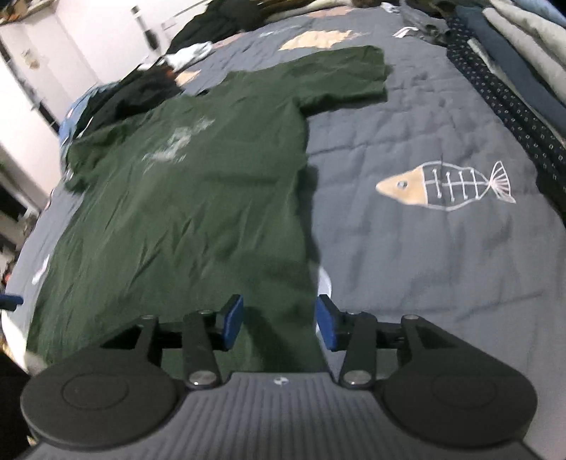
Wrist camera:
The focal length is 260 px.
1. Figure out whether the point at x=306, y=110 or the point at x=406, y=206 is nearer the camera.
point at x=406, y=206
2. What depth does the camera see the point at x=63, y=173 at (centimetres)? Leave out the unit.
108.1
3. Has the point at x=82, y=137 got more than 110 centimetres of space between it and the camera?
no
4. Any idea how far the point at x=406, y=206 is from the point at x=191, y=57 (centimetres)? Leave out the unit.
109.0
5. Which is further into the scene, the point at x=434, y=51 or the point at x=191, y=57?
point at x=191, y=57
